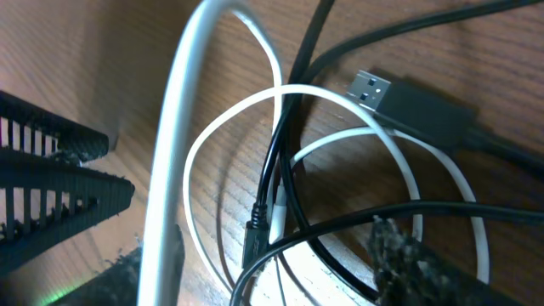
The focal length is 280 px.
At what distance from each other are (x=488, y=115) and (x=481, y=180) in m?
0.021

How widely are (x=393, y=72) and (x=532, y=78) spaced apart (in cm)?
4.0

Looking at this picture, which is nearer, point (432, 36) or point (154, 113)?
point (432, 36)

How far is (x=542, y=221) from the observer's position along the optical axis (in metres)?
0.081

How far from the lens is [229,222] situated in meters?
0.138

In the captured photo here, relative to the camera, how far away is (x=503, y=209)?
82mm

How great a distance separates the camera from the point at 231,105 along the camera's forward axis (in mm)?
137

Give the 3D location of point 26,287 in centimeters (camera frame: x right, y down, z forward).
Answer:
(-21.9, 12.3, 24.7)

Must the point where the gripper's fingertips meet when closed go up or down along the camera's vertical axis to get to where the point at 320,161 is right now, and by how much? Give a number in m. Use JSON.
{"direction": "up", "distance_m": 0.031}

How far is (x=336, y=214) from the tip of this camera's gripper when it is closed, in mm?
34

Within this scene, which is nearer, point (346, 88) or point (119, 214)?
point (346, 88)

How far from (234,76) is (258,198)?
6.1 centimetres

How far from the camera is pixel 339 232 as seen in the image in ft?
0.367

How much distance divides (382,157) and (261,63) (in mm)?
68

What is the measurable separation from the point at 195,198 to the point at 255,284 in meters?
0.053

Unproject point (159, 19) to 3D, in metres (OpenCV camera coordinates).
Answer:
(-0.065, -0.078, 0.161)

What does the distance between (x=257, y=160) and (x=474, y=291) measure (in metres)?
0.092

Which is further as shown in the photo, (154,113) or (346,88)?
(154,113)

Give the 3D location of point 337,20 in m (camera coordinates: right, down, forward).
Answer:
(0.028, -0.053, 0.112)

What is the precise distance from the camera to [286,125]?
0.377 feet

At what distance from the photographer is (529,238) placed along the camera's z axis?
0.277 ft

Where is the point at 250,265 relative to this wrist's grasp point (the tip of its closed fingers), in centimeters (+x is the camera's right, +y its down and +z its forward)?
(-0.8, 1.5, 2.6)

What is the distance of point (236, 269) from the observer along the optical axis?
137 mm

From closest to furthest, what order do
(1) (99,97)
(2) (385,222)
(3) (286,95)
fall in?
(2) (385,222) → (3) (286,95) → (1) (99,97)

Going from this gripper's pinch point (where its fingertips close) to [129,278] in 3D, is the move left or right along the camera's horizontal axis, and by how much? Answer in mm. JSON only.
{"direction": "left", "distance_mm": 34}

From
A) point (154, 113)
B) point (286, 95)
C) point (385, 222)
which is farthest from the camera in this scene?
point (154, 113)

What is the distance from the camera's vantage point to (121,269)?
6.7cm
